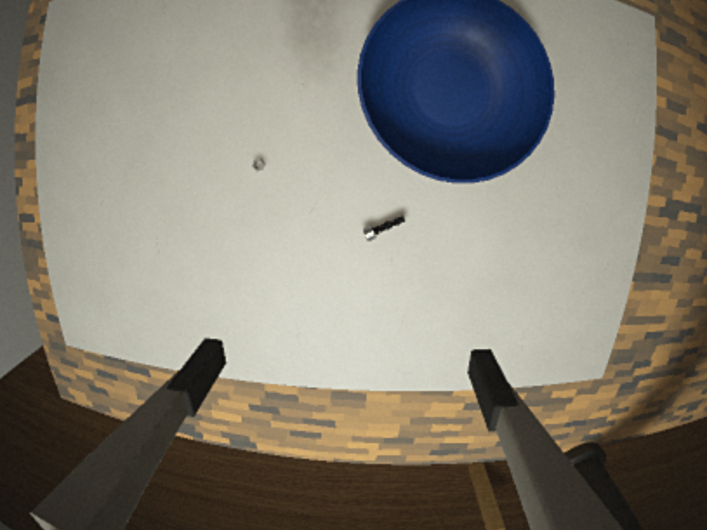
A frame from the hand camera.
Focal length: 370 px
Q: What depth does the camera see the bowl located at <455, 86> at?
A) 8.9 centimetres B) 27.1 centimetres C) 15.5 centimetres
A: B) 27.1 centimetres
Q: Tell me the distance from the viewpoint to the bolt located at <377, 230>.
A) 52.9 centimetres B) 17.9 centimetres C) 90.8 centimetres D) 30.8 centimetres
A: D) 30.8 centimetres
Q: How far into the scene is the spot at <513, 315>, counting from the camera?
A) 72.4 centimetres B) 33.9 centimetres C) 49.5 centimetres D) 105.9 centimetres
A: B) 33.9 centimetres
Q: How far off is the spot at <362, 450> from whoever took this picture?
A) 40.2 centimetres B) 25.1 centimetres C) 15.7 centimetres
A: A) 40.2 centimetres
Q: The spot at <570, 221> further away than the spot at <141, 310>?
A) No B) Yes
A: A) No
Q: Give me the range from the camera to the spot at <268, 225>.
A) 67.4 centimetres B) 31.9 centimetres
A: B) 31.9 centimetres
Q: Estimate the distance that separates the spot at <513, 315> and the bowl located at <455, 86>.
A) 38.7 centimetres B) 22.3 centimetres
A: B) 22.3 centimetres
